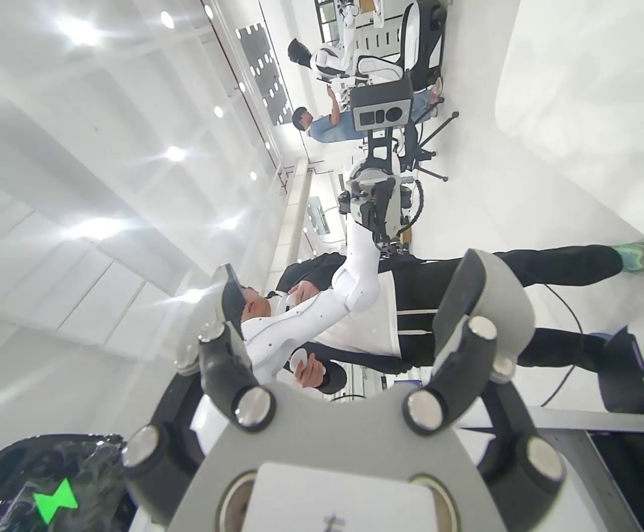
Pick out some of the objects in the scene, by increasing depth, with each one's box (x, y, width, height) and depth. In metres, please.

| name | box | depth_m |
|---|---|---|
| gray electronics box | [350, 73, 63, 58] | 0.231 |
| white humanoid robot | [288, 0, 159, 92] | 1.965 |

